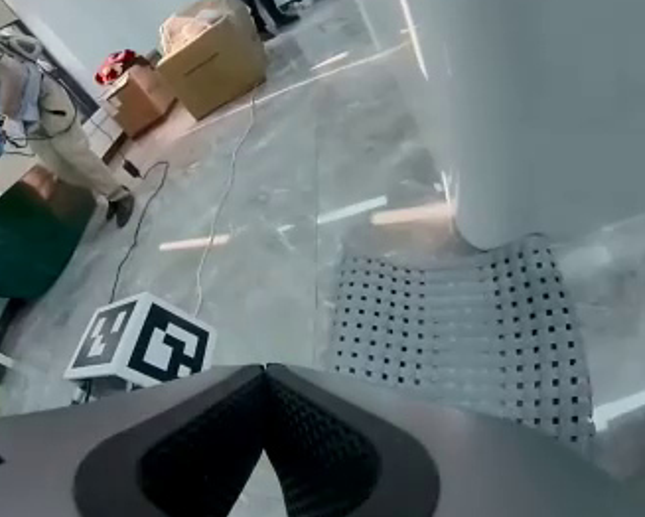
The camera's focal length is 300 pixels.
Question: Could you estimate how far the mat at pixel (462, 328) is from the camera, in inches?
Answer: 21.1 in

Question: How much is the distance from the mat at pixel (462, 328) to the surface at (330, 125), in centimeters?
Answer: 85.0 cm

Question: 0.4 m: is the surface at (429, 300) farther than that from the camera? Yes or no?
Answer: yes

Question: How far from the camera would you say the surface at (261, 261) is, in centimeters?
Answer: 82.0 cm

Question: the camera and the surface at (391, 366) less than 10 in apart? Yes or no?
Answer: no

